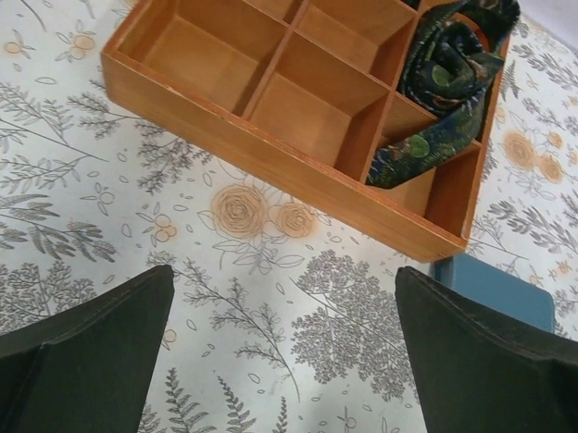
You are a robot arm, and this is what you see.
> Ignoring the half of the frame that the dark blue-green leaf-patterned necktie is missing from, which half remains to look at, left or right? Format: JSON
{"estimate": "right"}
> If you stood behind the camera looking the way it points, which hand would be on the side of the dark blue-green leaf-patterned necktie: right or left? Format: JSON
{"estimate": "right"}
